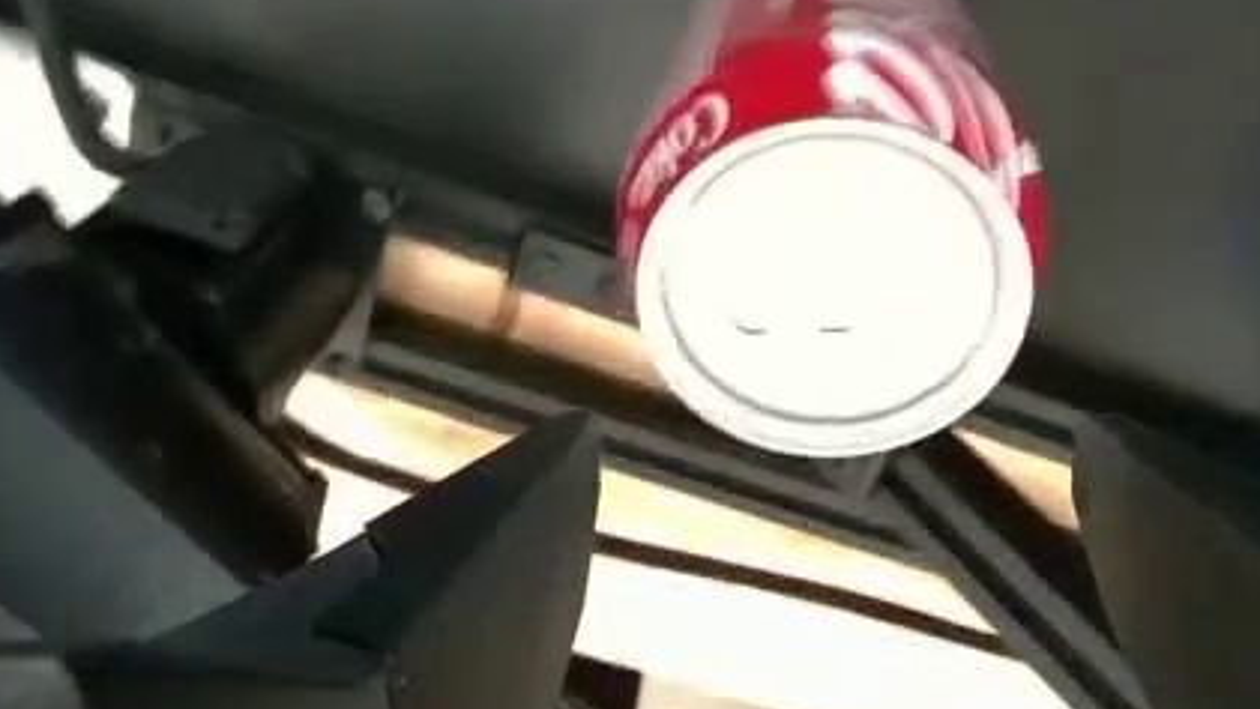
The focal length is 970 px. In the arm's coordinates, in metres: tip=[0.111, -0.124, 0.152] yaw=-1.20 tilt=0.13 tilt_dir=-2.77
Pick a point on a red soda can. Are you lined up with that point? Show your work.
Red soda can: pixel (824, 279)
Where the gripper would land: (814, 288)
Error right in the picture ≈ 0.002 m
Error up in the picture ≈ 0.002 m
Picture right, in the arm's axes = (cos(yaw), sin(yaw)) = (cos(-1.20), sin(-1.20)) = (0.362, -0.932)
Picture up, in the arm's axes = (-sin(yaw), cos(yaw)) = (0.932, 0.362)
Move = error right × picture right + error up × picture up = 0.002 × (0.362, -0.932) + 0.002 × (0.932, 0.362) = (0.003, -0.001) m
New position = tip + move = (0.111, -0.124) + (0.003, -0.001) = (0.114, -0.125) m
Distance to move = √(0.003² + (-0.001)²) = 0.003 m
Lined up (within 0.02 m)? 0.003 < 0.02, so yes
